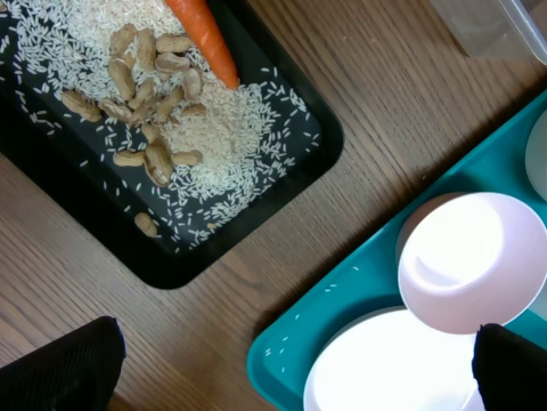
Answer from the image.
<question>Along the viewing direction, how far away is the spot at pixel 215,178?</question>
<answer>Approximately 298 mm</answer>
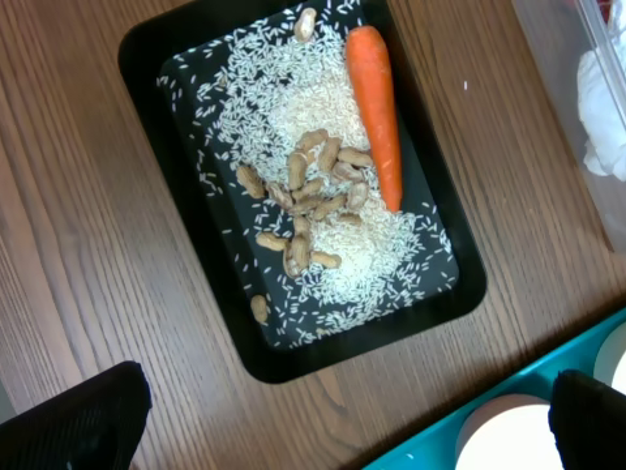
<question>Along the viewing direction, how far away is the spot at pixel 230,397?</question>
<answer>Approximately 355 mm</answer>
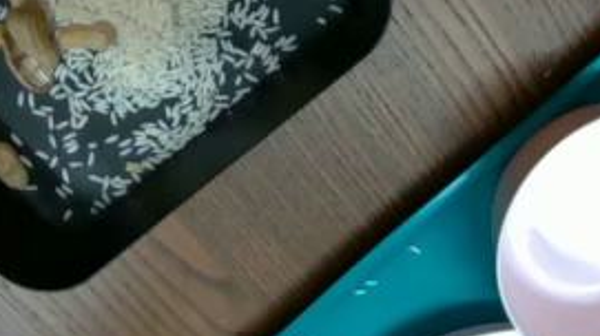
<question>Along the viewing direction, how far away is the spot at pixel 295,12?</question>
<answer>Approximately 289 mm</answer>
